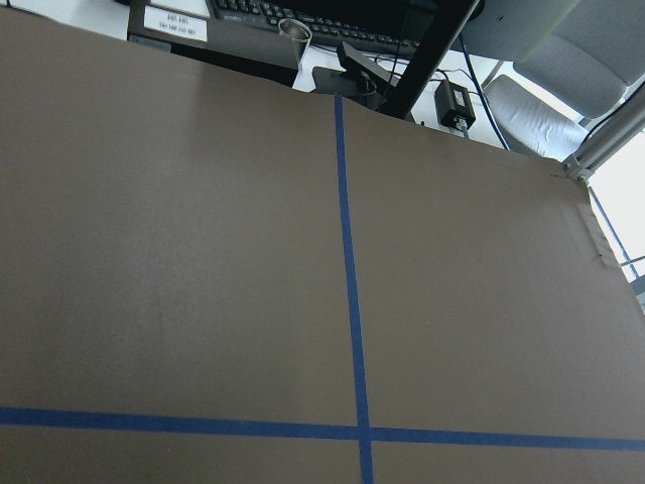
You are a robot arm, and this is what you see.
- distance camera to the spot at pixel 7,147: 37.7 cm.
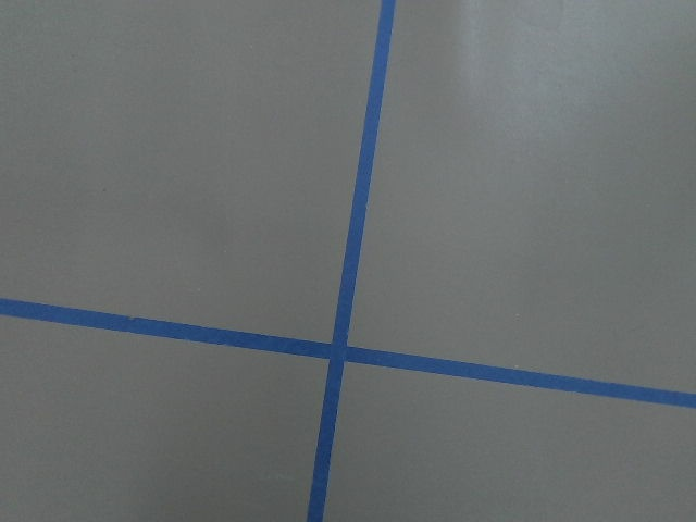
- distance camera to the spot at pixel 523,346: 34.8 cm.
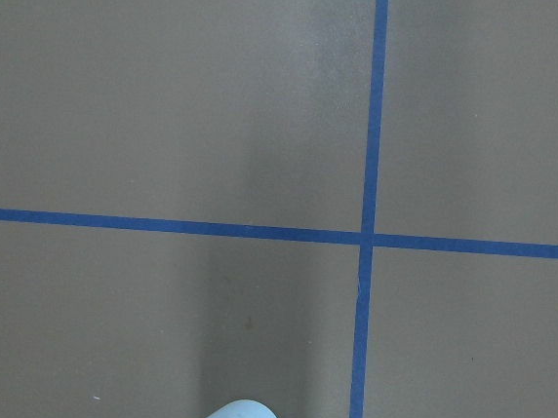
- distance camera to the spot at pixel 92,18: 40.1 cm.
